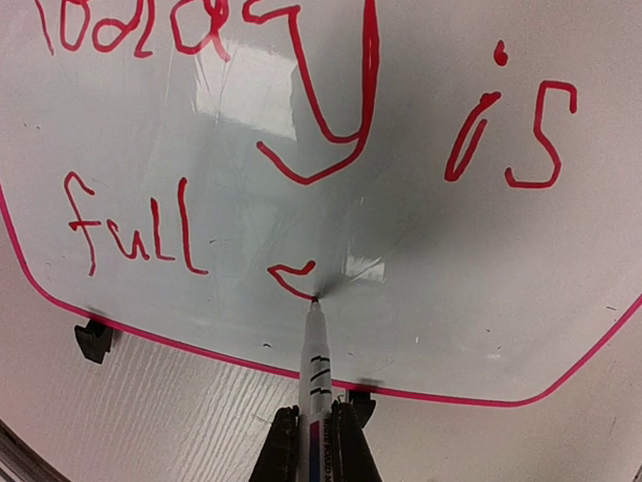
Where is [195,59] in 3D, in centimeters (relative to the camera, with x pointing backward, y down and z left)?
(-10.0, -5.8, 4.0)

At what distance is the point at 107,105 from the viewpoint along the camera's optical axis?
0.360 feet

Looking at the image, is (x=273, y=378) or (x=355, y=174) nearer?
(x=355, y=174)

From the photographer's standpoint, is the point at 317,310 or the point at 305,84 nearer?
the point at 305,84

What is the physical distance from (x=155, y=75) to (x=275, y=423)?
112mm

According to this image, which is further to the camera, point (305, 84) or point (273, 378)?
point (273, 378)

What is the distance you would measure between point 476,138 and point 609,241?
8.4cm

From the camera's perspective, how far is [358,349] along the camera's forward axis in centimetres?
17.5

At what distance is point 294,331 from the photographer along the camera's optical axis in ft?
0.564

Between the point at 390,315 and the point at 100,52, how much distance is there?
0.159 m

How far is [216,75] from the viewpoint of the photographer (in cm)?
10.3

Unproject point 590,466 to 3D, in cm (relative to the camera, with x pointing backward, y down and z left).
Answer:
(-22.0, 20.6, -24.6)

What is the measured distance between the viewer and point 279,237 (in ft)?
0.455

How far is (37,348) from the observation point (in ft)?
0.683

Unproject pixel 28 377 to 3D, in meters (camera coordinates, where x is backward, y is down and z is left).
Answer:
(-0.205, 0.109, 0.229)

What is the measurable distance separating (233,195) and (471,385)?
0.171m

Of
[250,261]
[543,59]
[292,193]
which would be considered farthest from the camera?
[250,261]

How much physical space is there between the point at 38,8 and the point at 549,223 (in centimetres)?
21.4

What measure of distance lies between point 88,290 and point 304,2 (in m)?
0.182

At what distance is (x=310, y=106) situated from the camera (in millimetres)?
107

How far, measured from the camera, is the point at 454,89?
99mm

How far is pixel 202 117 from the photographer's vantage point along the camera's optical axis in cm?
11.2

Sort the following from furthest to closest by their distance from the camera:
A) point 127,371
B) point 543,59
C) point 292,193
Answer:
point 127,371 → point 292,193 → point 543,59
